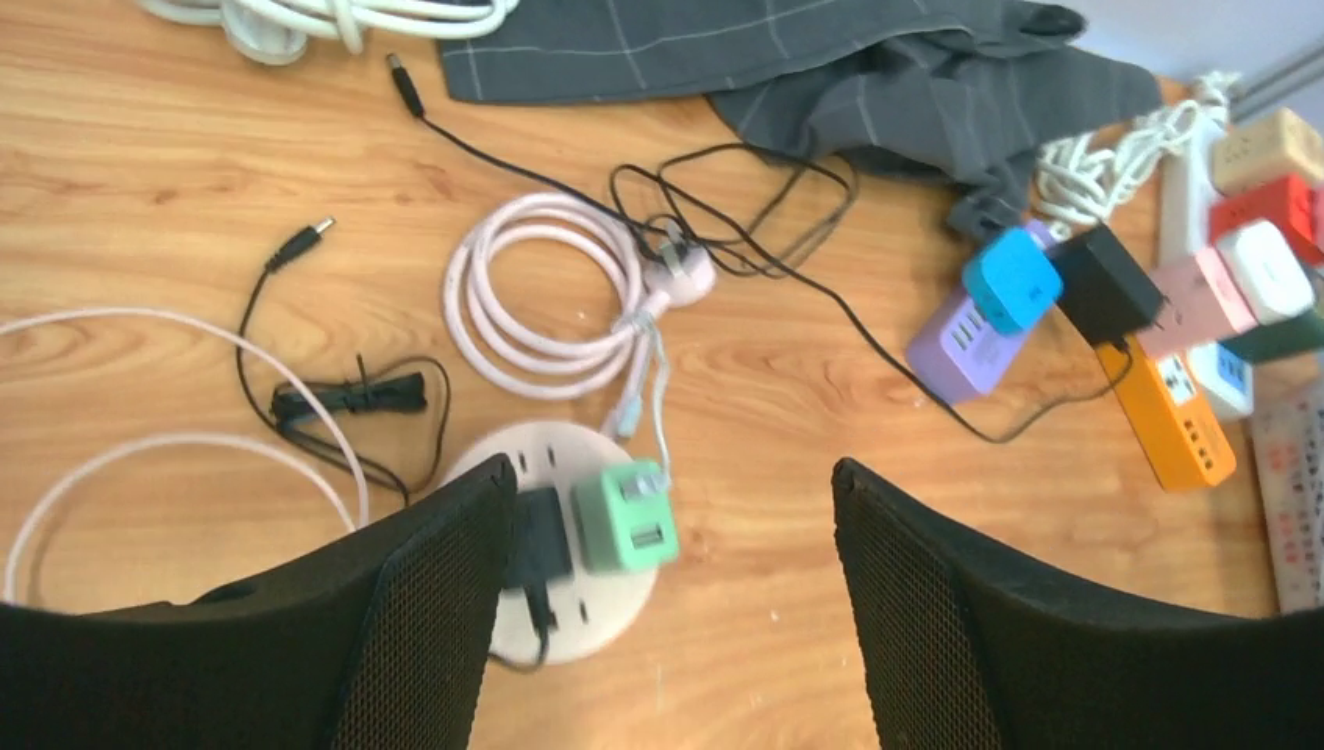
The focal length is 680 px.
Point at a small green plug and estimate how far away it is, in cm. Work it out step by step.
Position in the image: (625, 519)
Endpoints: (615, 465), (633, 573)
Span in the image = sqrt((633 - 615)**2 + (573 - 465)**2) = 109 px
True span ~ 4.0 cm
Depth = focal length * true span / span in the image = 680 * 4.0 / 109 = 25.0 cm
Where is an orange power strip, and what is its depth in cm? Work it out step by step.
Position in the image: (1184, 419)
Endpoints: (1134, 431), (1203, 396)
Span in the image = sqrt((1203 - 1134)**2 + (431 - 396)**2) = 77 px
True span ~ 5.7 cm
Depth = focal length * true span / span in the image = 680 * 5.7 / 77 = 50.3 cm
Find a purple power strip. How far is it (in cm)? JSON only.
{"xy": [959, 347], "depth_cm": 41.1}
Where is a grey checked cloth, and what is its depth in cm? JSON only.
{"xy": [750, 64], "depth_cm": 41.6}
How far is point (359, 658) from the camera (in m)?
0.078
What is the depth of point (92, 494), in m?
0.248
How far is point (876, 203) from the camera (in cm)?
46.0
